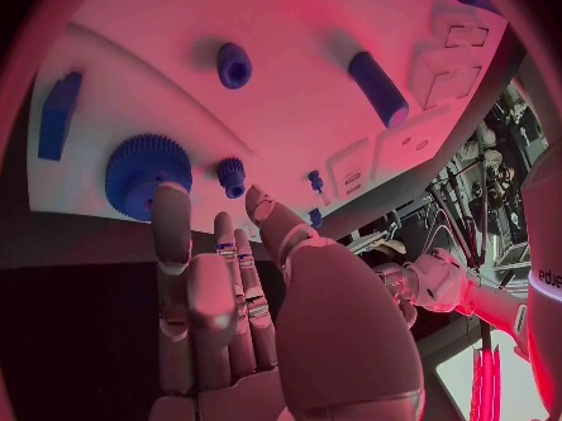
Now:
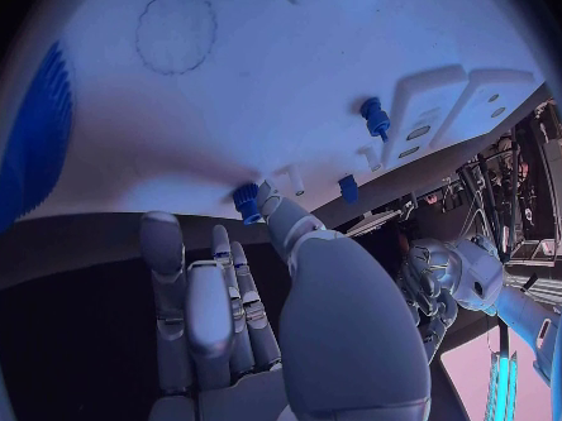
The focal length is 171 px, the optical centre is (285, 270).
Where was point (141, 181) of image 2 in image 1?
[199, 216]
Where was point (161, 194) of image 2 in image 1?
[205, 223]
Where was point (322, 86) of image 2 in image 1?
[282, 175]
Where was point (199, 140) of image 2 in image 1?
[229, 201]
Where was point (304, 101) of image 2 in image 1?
[275, 182]
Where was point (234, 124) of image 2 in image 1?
[244, 194]
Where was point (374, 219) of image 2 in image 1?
[361, 241]
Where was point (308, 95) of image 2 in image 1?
[276, 179]
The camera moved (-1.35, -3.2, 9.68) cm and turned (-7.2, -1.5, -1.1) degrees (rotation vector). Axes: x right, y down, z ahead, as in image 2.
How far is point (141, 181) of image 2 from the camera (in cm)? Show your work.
In image 1: (199, 216)
Lens distortion: too large to triangulate
Depth ≈ 6.4 cm
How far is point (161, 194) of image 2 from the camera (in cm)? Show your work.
In image 1: (205, 223)
Lens distortion: too large to triangulate
Depth ≈ 8.1 cm
